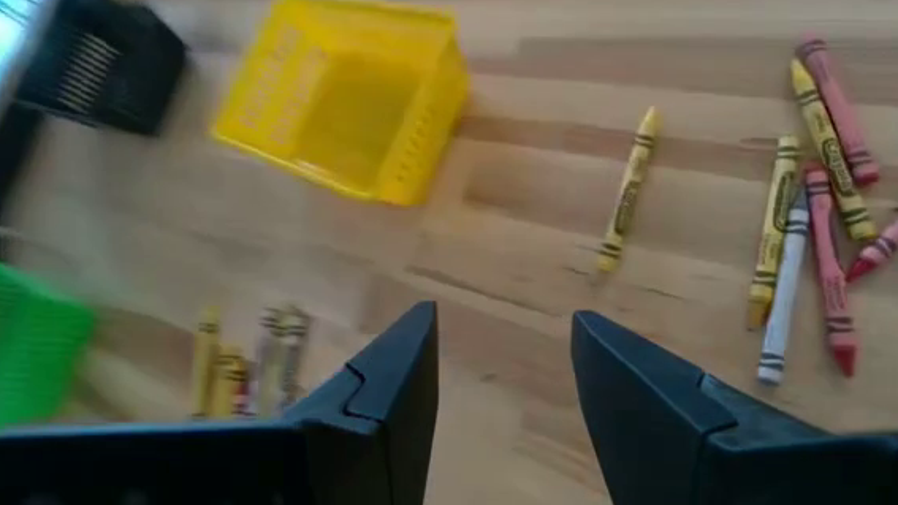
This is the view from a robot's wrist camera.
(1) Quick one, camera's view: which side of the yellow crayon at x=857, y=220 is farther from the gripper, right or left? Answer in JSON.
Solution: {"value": "right"}
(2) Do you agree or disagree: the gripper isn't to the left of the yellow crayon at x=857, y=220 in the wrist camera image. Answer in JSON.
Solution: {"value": "disagree"}
